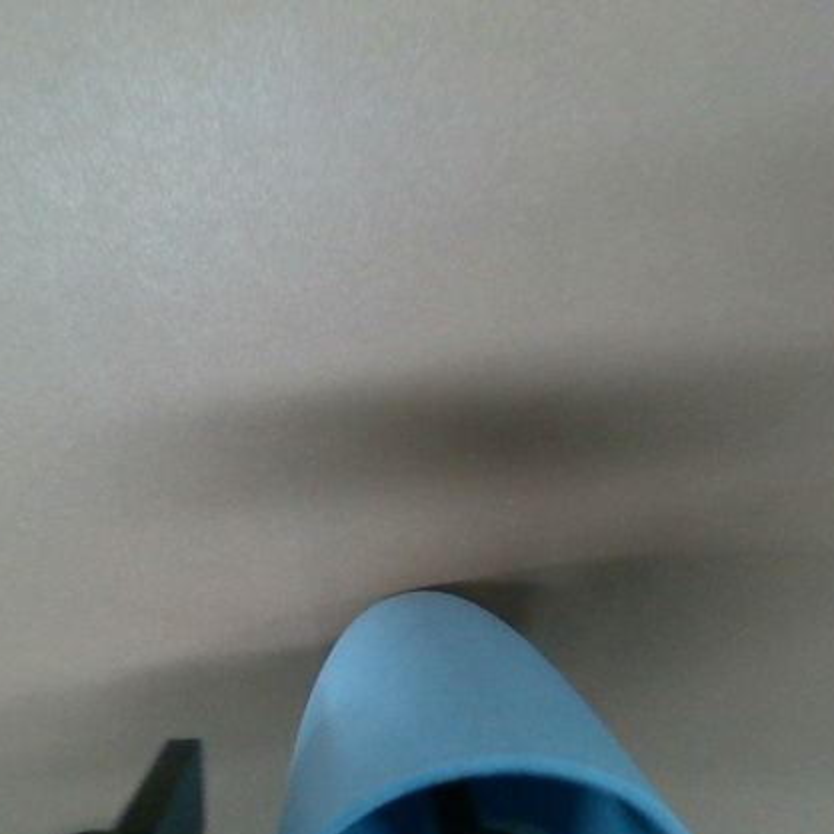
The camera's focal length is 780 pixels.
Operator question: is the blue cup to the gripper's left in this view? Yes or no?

no

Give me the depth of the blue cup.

15.9 cm

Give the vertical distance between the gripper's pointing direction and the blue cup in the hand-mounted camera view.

2.0 cm up

